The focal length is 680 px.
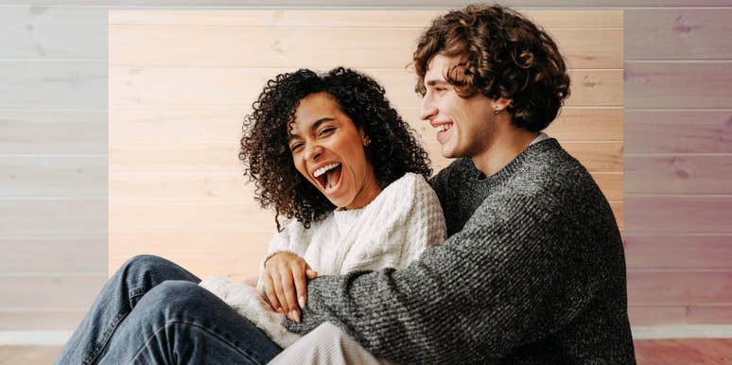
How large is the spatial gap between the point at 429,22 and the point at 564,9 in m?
0.52

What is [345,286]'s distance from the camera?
117cm

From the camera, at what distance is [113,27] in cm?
257

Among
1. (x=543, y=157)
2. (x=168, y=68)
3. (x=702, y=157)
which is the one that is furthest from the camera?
(x=702, y=157)

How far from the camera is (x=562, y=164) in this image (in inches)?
49.4

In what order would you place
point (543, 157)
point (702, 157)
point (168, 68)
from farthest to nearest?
point (702, 157) > point (168, 68) > point (543, 157)

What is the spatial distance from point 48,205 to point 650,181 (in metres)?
2.74

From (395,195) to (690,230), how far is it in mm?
2198

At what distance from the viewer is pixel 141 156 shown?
258cm

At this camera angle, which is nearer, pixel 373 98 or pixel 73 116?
pixel 373 98

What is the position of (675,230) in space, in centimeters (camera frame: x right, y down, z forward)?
(142, 22, 310)

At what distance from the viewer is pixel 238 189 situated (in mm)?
2623

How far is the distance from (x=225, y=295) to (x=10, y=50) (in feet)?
7.30

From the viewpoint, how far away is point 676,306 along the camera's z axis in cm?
314

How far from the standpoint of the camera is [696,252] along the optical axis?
10.2 feet

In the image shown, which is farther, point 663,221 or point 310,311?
point 663,221

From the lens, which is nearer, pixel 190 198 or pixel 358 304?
pixel 358 304

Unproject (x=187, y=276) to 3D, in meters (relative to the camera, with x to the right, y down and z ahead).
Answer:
(-0.43, 0.23, 1.65)

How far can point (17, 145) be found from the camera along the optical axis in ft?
10.0

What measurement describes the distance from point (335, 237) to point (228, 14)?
1309mm

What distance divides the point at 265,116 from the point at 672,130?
213 centimetres

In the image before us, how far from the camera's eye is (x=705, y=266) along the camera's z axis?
3121 mm

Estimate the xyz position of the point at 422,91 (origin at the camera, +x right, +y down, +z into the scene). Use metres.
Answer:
(0.15, -0.24, 1.75)
